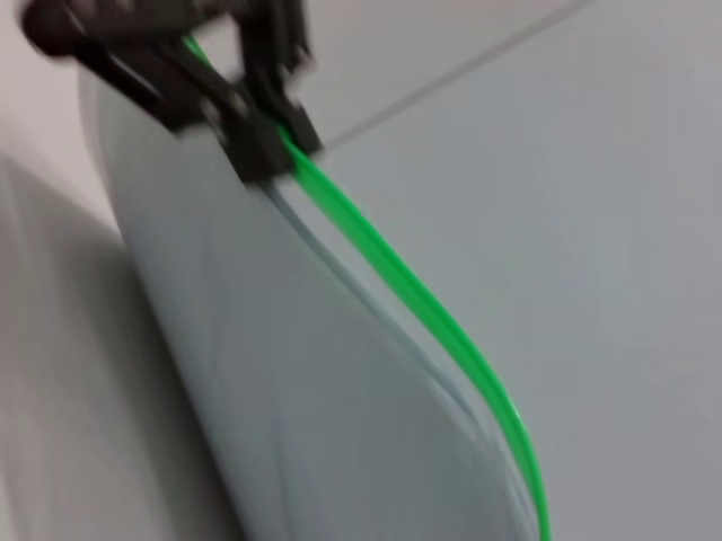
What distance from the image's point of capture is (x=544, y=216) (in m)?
0.419

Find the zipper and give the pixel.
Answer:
(417,299)

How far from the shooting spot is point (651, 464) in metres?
0.361

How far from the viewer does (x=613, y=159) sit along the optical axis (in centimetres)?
42.8

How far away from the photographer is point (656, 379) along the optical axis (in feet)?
1.232

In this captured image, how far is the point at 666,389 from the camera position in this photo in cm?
37.3

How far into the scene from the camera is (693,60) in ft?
1.469

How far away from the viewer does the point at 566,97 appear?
45.1 centimetres

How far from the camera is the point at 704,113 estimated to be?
0.432 meters

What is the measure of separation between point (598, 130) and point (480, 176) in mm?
81

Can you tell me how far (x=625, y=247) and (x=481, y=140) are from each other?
0.114 m

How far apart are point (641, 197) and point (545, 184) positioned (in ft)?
0.185

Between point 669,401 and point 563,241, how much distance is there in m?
0.107

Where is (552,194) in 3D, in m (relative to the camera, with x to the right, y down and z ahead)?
(0.113, -0.048, 0.424)

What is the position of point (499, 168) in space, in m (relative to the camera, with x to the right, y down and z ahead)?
(0.083, -0.066, 0.436)
